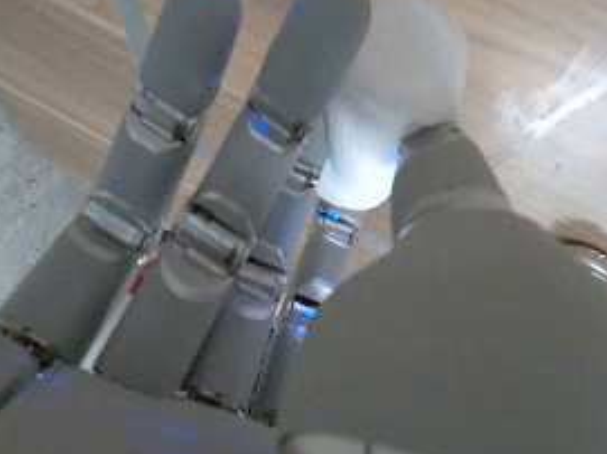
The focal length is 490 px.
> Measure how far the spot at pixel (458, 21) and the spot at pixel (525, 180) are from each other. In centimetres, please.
about 8.5 cm
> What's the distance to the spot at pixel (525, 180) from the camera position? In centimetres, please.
about 24.2 cm
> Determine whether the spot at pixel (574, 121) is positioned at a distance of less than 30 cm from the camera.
yes
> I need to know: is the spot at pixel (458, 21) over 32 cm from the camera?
no
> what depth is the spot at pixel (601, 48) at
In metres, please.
about 0.175 m
